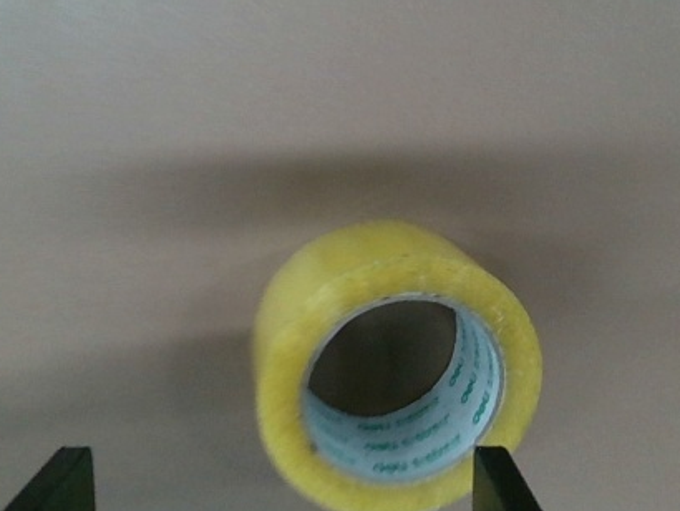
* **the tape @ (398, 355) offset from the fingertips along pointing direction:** 5 inches
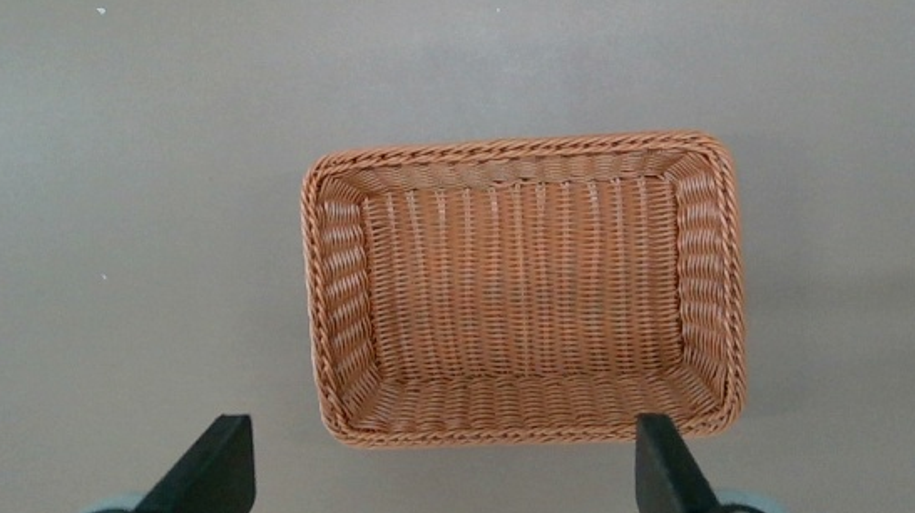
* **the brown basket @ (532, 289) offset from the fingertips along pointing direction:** 16 inches
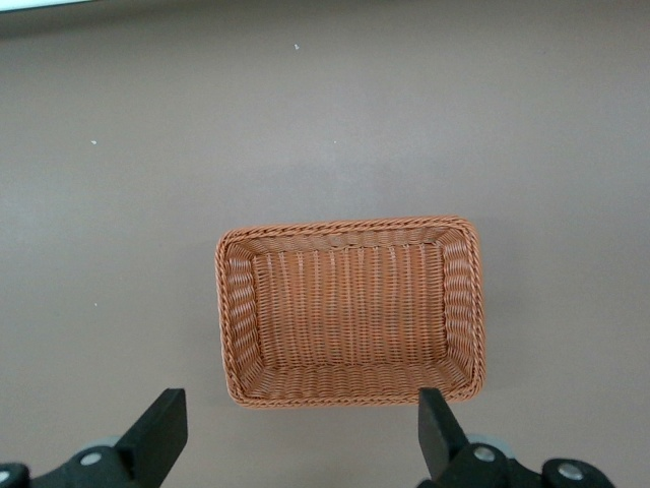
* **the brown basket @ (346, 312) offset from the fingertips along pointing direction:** 16 inches
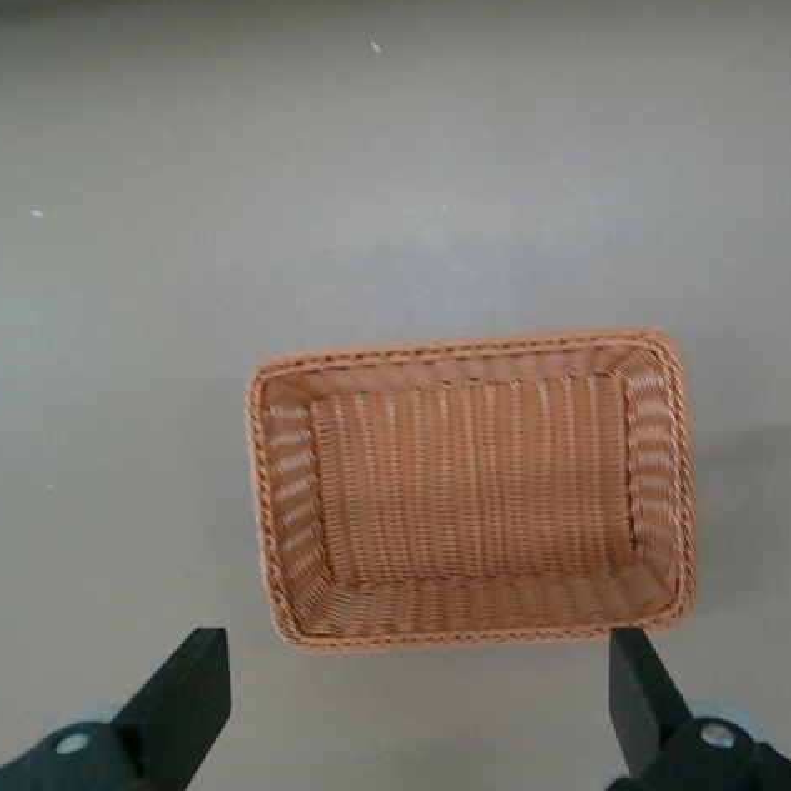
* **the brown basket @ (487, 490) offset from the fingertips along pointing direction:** 16 inches
